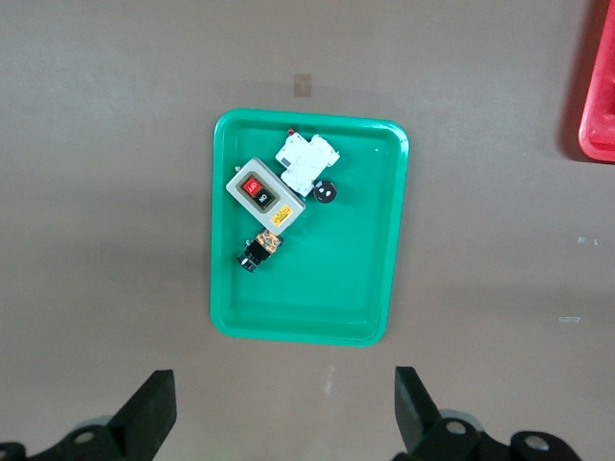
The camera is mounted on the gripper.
> Give the pixel coordinates of a green tray.
(365,278)
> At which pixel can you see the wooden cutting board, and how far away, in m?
I can't tell, because I don't see any wooden cutting board.
